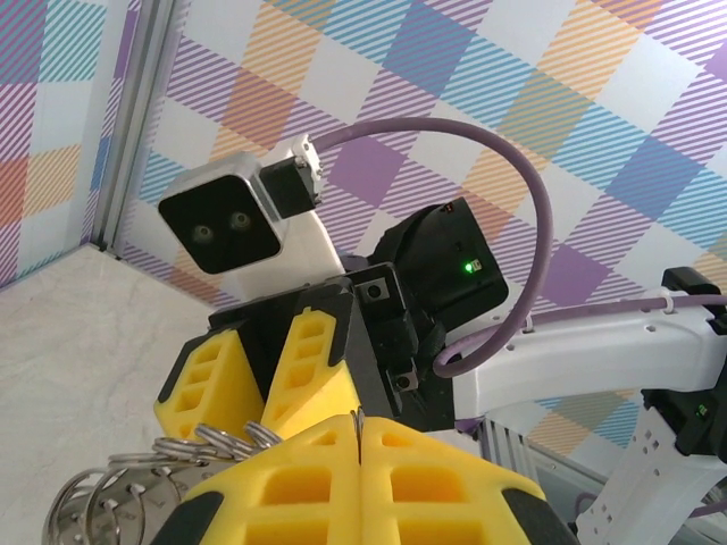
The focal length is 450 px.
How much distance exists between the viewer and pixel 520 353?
299 mm

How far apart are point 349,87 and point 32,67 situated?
1.189 feet

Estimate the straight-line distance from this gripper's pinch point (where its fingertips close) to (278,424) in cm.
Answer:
4.4

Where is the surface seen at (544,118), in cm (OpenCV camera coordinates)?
(24.9, -20.7, 58.9)

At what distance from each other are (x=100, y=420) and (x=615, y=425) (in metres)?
0.796

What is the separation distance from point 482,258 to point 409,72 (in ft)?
1.400

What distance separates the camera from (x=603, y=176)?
2.000 feet

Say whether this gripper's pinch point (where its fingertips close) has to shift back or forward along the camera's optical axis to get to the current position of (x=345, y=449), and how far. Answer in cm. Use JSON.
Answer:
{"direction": "back", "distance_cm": 1.7}

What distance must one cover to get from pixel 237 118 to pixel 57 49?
0.749ft

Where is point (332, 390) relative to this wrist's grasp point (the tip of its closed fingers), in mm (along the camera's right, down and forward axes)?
(-8, 1, 45)

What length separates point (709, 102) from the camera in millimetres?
553

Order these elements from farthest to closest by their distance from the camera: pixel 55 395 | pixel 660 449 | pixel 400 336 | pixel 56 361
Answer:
pixel 56 361, pixel 55 395, pixel 660 449, pixel 400 336

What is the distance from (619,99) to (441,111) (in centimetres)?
22.5

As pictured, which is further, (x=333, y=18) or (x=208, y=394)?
(x=333, y=18)

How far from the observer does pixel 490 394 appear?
0.993 feet

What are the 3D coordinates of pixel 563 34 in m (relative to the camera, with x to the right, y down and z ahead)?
(0.255, -0.295, 0.544)

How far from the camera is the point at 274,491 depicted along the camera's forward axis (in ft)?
0.232

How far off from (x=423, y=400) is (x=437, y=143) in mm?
432

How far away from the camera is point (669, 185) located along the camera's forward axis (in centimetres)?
60.2

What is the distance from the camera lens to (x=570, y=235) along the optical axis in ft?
2.138

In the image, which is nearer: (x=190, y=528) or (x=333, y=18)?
(x=190, y=528)

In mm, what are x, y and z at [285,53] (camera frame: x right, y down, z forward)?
(-97, -299, 602)

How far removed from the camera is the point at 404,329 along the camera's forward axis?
20.1 cm

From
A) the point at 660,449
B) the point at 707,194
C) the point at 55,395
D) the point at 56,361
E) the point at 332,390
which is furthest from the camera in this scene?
the point at 707,194

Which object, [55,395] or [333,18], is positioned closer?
[55,395]

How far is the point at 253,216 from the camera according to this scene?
18.4 centimetres

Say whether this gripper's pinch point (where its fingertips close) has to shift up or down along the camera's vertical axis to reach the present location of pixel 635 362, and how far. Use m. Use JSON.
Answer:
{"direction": "down", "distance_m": 0.025}
